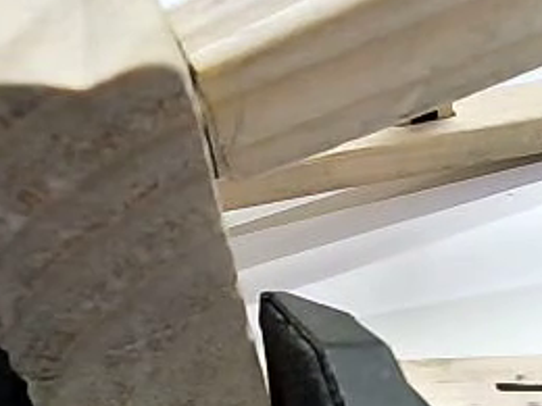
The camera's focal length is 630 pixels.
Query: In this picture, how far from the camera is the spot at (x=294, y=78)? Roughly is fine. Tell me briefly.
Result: Its depth is about 8 centimeters.
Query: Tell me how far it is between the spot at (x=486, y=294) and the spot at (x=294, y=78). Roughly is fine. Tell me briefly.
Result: Just about 18 centimeters.
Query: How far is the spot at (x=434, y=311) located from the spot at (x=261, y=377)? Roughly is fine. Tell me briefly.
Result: Straight line: 17 centimeters.
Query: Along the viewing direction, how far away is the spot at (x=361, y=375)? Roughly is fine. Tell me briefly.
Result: The spot at (x=361, y=375) sits about 7 centimeters away.
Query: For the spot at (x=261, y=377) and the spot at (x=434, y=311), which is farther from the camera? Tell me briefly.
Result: I think the spot at (x=434, y=311).
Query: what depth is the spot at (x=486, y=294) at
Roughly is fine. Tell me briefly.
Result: 24 centimeters or so.
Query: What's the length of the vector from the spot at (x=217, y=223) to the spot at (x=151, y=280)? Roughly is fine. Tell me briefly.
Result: Estimated: 1 centimeter.
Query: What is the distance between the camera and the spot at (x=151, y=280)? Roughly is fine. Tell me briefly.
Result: Depth: 7 centimeters.
